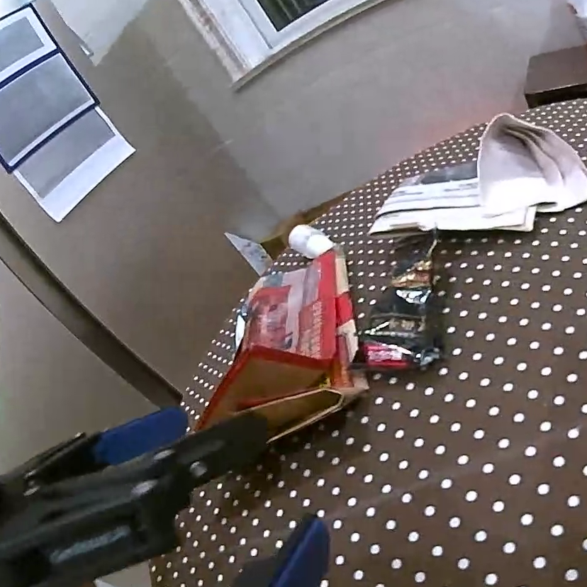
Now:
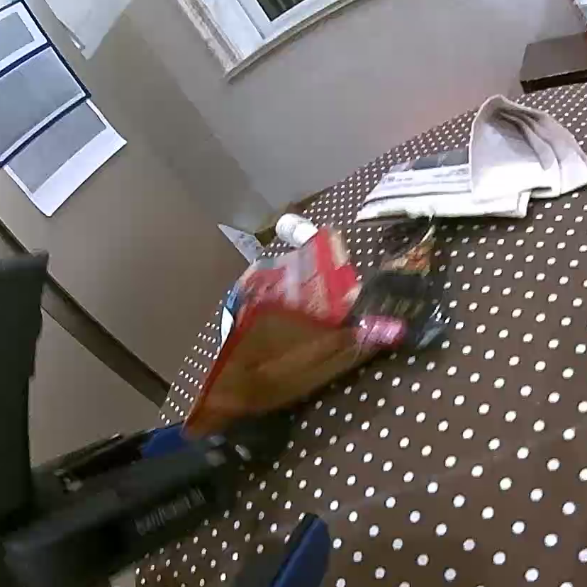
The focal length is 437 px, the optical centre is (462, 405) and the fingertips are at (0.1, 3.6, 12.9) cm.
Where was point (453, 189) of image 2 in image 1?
[463, 203]
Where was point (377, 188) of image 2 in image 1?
[388, 201]
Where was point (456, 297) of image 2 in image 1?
[466, 307]
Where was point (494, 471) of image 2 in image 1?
[504, 468]
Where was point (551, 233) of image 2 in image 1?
[556, 246]
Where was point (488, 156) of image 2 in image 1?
[496, 171]
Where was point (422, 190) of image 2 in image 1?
[433, 204]
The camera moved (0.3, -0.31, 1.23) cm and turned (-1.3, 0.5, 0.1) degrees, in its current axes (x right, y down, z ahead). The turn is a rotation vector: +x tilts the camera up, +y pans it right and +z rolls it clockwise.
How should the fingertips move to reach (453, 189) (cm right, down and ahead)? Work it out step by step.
Match in image 1: (463, 203)
Lens distortion: too large to triangulate
Depth by eye ≈ 24.5 cm
Right of the camera ≈ -0.6 cm
Down from the camera ≈ -13.2 cm
Offset = (right, down, depth) - fingertips = (-0.6, -13.2, 24.5) - (0.1, 3.6, 12.9) = (-0.7, -16.8, 11.6) cm
Is that point where the fingertips would close? no
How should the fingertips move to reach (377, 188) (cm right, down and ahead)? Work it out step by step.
Match in image 1: (388, 201)
Lens distortion: too large to triangulate
Depth by eye ≈ 26.7 cm
Right of the camera ≈ -5.8 cm
Down from the camera ≈ -14.8 cm
Offset = (right, down, depth) - fingertips = (-5.8, -14.8, 26.7) - (0.1, 3.6, 12.9) = (-5.9, -18.4, 13.8) cm
Is that point where the fingertips would close? no
